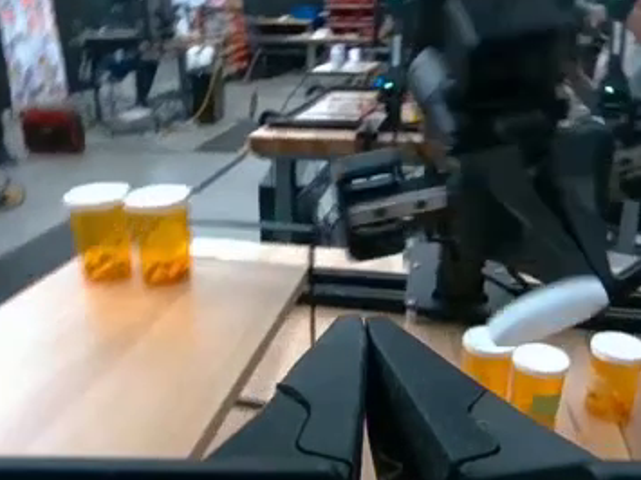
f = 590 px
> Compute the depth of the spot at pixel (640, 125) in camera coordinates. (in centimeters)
Estimated at 28.3 centimeters.
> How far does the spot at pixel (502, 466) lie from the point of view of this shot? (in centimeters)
Looks like 5.6 centimeters.
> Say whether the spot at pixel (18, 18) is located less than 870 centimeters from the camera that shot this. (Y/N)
Y
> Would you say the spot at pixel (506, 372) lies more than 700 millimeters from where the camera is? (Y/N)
N
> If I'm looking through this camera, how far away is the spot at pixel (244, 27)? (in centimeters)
514.5 centimeters.
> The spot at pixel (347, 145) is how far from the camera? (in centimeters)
Somewhere near 169.6 centimeters.
